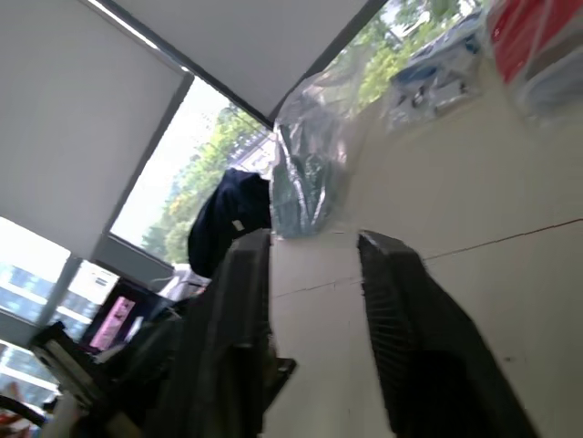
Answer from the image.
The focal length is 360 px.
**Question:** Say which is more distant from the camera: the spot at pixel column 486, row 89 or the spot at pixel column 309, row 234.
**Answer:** the spot at pixel column 309, row 234

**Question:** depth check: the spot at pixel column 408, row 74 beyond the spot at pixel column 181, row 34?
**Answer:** no

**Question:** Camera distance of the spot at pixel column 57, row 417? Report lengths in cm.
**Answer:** about 13.9 centimeters

